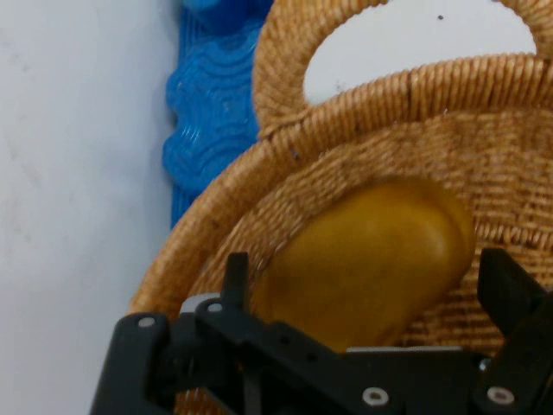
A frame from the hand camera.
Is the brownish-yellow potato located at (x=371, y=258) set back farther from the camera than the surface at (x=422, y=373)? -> Yep.
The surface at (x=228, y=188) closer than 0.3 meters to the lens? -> Yep.
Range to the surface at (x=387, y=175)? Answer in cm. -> 21.5 centimeters.
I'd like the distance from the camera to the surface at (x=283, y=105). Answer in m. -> 0.178 meters.
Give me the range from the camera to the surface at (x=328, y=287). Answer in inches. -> 7.9 inches.
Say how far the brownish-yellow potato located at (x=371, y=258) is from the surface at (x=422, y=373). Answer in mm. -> 87 millimeters.
